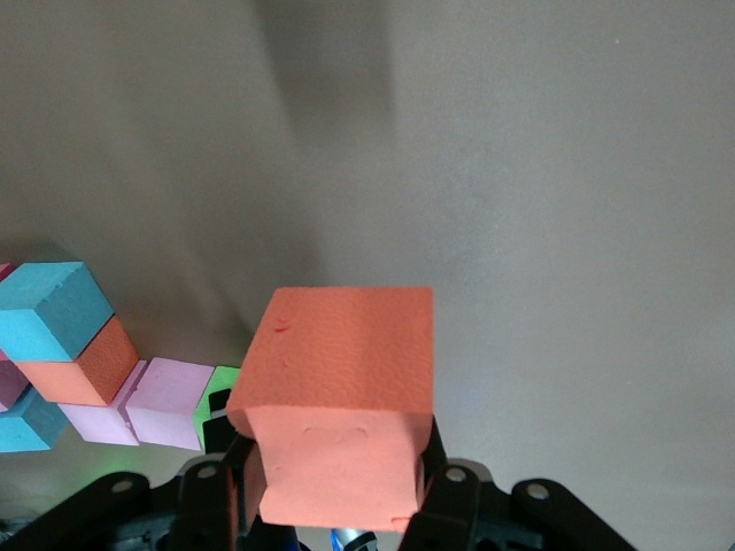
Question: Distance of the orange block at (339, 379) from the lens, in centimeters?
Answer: 12.8 cm

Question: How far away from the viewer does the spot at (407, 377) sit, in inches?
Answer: 5.0 in

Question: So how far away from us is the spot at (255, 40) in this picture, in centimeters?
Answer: 25.4 cm

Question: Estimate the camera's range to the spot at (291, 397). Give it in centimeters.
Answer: 12.3 cm

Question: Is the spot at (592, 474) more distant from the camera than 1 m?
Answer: nope

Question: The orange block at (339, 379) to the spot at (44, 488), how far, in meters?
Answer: 0.785 m

